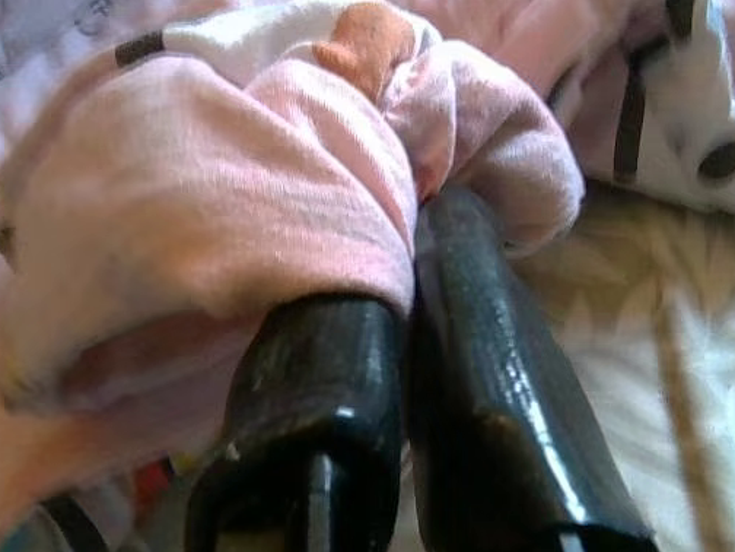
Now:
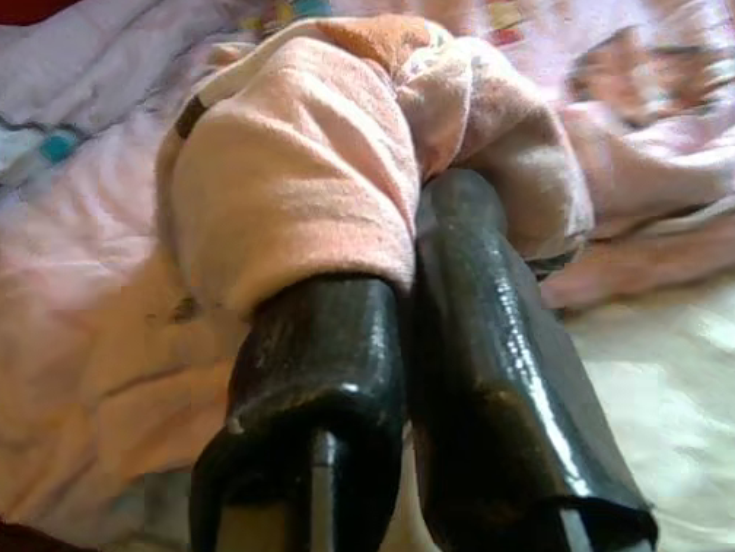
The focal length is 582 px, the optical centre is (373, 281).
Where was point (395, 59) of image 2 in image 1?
moved
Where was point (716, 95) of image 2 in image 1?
out of view
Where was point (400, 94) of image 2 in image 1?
moved
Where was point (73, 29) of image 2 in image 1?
out of view
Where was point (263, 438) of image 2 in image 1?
on the gripper
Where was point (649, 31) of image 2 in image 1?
out of view
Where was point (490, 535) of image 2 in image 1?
on the gripper
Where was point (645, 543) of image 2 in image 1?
on the gripper
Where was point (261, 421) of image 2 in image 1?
on the gripper
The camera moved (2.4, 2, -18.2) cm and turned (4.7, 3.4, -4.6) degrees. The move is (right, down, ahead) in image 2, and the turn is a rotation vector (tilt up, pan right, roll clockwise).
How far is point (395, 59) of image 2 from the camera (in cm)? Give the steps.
Same point in image 1: it moved, so can't triangulate
Depth by eye ≈ 9.4 cm
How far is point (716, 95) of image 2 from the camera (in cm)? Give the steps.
Same point in image 1: out of view, so can't triangulate
Depth by eye ≈ 54.8 cm
